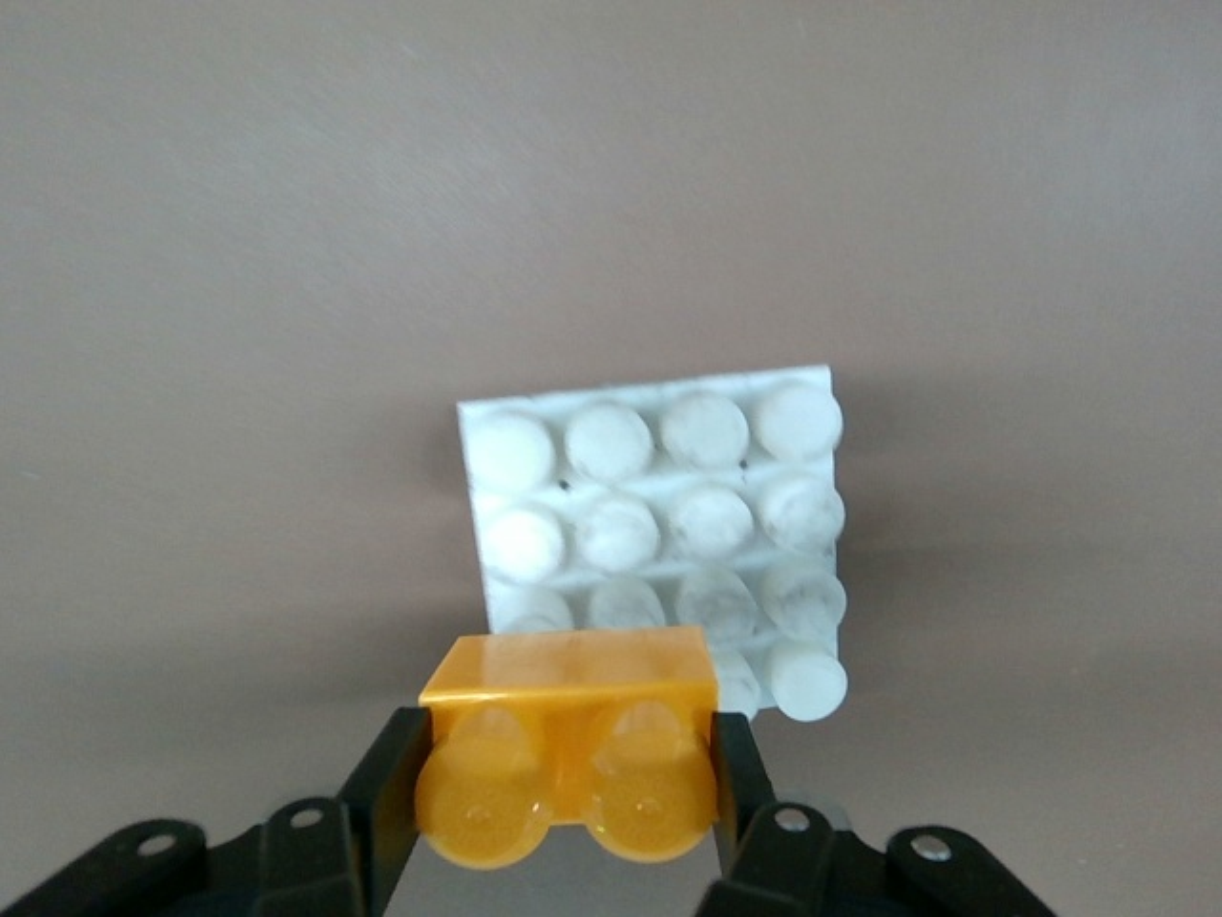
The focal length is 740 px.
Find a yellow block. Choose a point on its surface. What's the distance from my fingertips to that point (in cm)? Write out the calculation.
Where the fingertips would meet: at (570, 746), depth ≈ 16.4 cm
Yellow block: at (569, 726), depth ≈ 15.4 cm
Forward = object depth − fingertip depth = 15.4 − 16.4 = -1.0 cm
Right of the fingertips ≈ 0.1 cm
Down from the fingertips ≈ -0.8 cm
Total distance = √(forward² + right² + down²) = √((-1.0)² + 0.1² + (-0.8)²) = 1.3 cm
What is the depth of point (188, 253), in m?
0.233
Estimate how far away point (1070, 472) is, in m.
0.281
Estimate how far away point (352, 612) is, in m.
0.265
